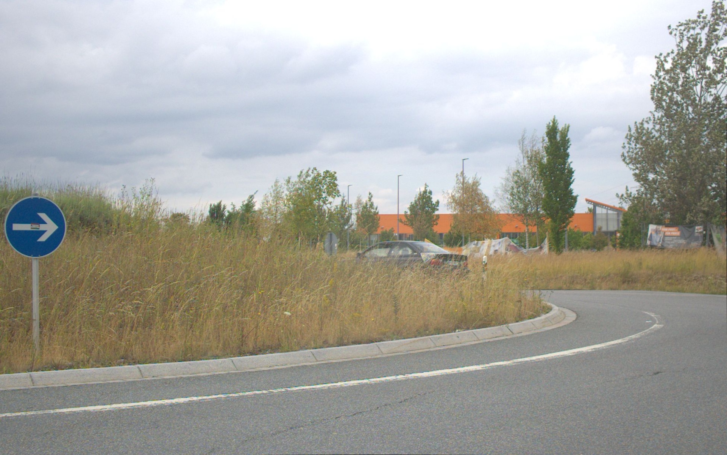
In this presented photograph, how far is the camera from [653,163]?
52384 mm

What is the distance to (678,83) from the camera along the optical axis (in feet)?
175

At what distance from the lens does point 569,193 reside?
59.1 metres

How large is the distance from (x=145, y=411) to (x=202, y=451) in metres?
1.65

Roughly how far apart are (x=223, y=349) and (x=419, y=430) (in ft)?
14.6

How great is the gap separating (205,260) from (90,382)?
240 inches

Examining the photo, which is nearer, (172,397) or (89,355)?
(172,397)

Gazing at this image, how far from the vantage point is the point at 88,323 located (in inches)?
562

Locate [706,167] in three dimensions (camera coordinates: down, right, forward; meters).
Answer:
(-2.17, 13.51, 50.76)

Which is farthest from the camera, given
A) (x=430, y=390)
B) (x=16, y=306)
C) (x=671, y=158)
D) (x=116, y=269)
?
(x=671, y=158)

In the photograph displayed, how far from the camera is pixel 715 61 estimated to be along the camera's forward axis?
50691mm

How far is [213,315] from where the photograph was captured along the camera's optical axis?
577 inches

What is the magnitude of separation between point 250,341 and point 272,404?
11.1 ft

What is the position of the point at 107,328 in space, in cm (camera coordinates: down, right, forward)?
(116, -282, 1442)

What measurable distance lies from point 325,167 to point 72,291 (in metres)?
60.9

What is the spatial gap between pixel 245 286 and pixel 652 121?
129ft

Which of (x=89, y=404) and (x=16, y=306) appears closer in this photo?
(x=89, y=404)

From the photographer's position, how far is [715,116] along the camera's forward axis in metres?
50.9

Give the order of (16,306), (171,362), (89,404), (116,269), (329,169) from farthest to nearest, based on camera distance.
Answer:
(329,169)
(116,269)
(16,306)
(171,362)
(89,404)

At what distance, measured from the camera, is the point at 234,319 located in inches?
541

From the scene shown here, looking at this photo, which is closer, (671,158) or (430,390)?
(430,390)

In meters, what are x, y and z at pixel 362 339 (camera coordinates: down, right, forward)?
(1.25, 0.02, 14.05)

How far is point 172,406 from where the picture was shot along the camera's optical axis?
9.96 meters
